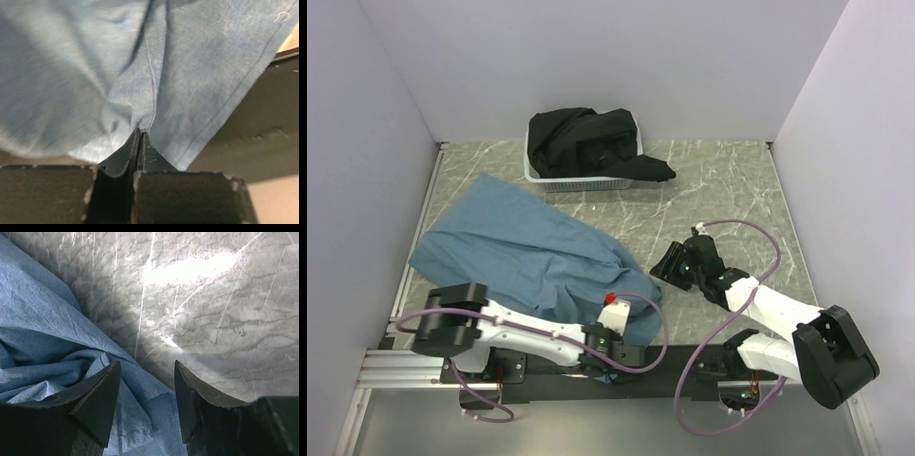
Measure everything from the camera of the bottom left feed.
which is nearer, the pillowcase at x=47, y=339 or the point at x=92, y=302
the pillowcase at x=47, y=339
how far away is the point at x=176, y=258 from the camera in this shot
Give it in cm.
14 cm
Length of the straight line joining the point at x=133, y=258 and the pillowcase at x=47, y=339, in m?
0.12 m
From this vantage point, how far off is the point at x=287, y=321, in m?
0.11 m
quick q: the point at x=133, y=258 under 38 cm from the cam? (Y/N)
Y
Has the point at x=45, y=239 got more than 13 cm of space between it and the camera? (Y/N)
Y
